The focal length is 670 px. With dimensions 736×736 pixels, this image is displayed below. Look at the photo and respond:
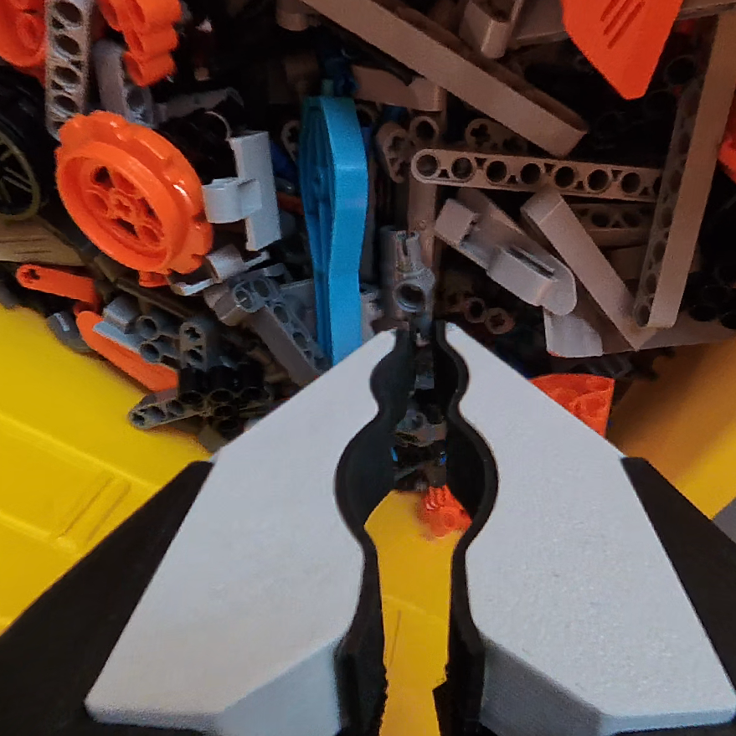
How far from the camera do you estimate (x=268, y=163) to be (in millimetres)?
159

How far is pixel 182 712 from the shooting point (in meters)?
0.07

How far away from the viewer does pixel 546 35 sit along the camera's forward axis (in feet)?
0.46

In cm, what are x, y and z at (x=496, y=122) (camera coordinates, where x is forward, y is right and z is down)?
(15.7, 3.1, -5.7)

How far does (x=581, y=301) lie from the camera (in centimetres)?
16.9

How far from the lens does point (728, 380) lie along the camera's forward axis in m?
0.17

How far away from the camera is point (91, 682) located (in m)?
0.07

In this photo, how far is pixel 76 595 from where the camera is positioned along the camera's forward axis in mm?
79

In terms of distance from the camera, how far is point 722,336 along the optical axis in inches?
6.81

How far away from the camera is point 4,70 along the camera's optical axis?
172 mm
